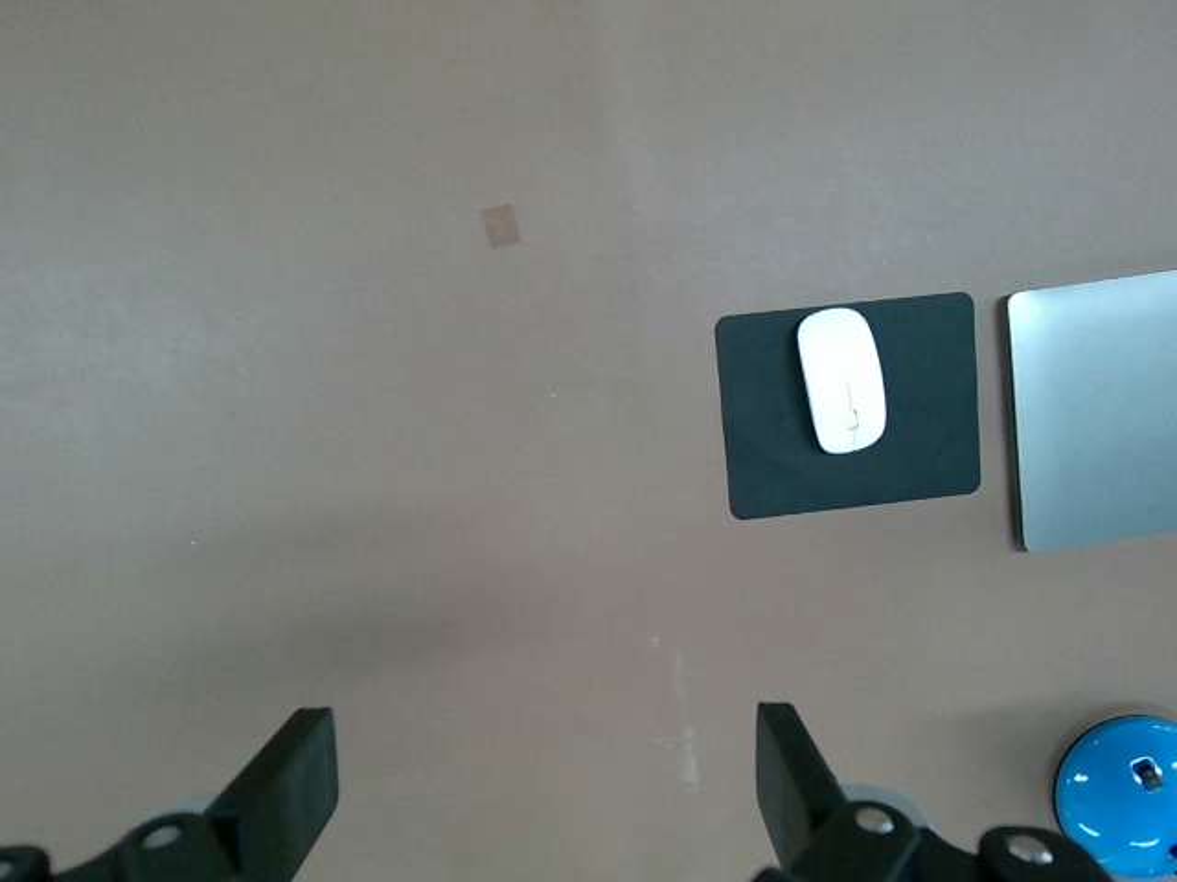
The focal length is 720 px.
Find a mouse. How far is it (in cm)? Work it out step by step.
Pixel: (835, 340)
Endpoints: (829, 310), (857, 449)
Size in the image = sqrt((857 - 829)**2 + (449 - 310)**2) = 142 px
Real size ~ 11.0 cm
Distance = focal length * real size / size in the image = 720 * 11.0 / 142 = 55.8 cm
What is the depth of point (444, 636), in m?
0.58
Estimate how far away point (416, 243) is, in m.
0.54
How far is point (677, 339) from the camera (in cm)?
55.3
